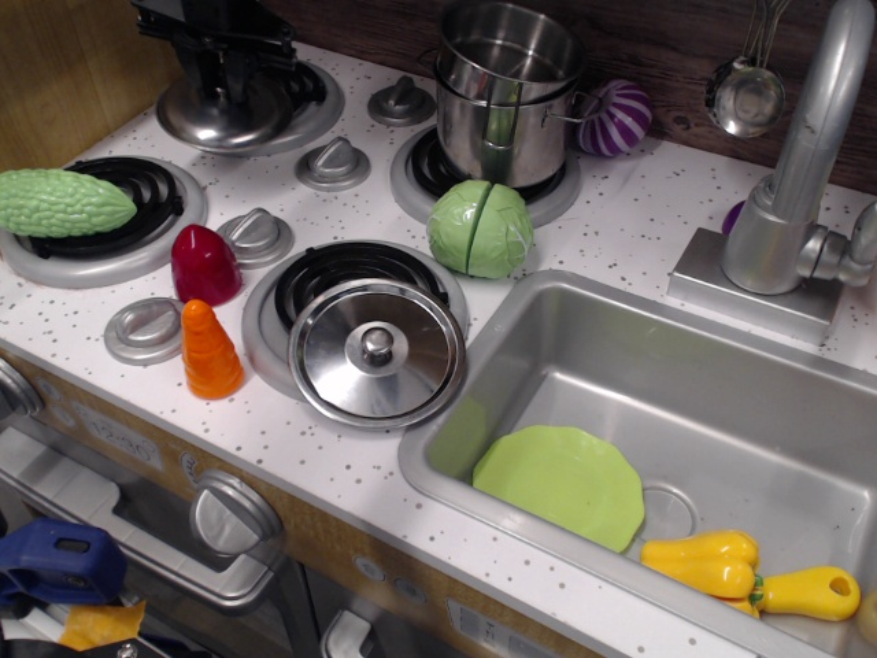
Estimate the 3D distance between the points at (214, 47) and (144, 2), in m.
0.047
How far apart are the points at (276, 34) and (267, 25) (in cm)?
0.9
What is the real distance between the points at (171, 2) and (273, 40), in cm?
6.7
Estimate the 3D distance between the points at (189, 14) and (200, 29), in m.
0.010
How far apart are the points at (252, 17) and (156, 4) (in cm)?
5.8
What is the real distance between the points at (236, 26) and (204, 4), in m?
0.025
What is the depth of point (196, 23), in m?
0.504
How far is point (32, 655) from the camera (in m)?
0.260
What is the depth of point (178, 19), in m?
0.506
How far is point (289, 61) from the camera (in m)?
0.525
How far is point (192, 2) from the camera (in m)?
0.488
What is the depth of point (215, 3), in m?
0.485
